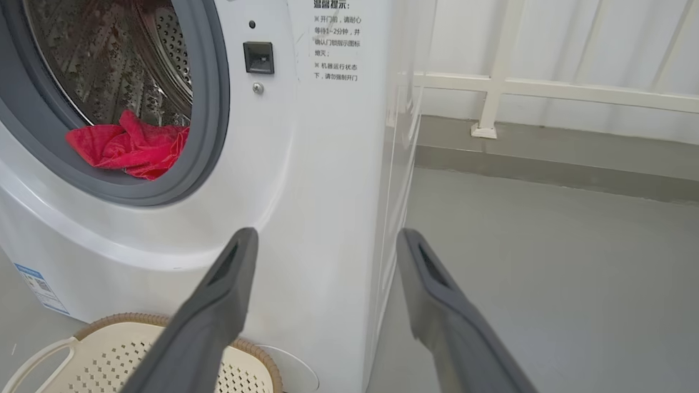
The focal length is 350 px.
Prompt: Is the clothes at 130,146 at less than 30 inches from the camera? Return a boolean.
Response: True

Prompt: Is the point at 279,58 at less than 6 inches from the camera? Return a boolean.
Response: False

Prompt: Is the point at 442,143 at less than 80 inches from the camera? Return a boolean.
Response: True

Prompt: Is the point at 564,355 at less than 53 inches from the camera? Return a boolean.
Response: True

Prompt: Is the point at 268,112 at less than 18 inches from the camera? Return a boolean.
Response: True

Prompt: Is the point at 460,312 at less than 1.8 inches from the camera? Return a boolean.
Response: False

